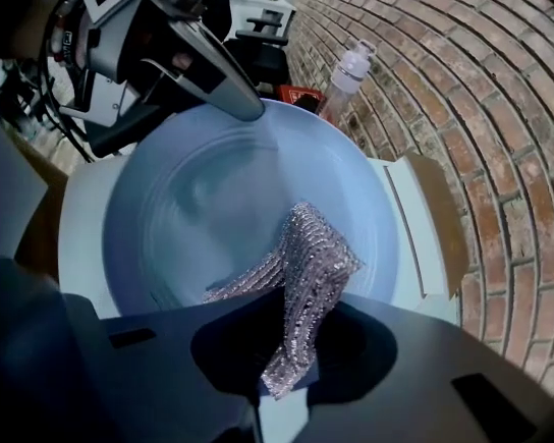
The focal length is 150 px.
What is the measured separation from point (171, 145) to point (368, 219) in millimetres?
191

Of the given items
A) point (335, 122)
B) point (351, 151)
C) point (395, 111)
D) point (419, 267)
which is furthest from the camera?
point (335, 122)

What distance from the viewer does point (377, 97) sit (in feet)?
1.008

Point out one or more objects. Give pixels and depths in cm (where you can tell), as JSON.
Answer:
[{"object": "brown board", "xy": [440, 210], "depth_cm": 15.2}, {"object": "scrubber", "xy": [311, 255]}]

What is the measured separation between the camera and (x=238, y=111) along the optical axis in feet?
0.350

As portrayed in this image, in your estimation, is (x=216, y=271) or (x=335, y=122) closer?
(x=216, y=271)

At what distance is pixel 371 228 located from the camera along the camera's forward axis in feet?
0.438

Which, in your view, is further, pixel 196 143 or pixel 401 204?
pixel 401 204

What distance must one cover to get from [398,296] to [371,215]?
132 millimetres

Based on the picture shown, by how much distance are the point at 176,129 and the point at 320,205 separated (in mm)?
147

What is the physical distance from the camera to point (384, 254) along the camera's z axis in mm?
131

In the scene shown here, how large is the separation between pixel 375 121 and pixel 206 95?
1.539ft

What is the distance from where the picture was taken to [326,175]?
0.150 meters

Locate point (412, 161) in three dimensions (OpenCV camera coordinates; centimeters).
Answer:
(19.1, -8.3, 15.7)

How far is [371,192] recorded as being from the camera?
13.3 cm

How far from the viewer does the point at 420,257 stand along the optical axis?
16.1 centimetres

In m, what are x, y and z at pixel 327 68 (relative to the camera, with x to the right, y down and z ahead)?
(0.204, -0.686, 0.476)

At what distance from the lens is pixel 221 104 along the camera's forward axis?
0.311ft
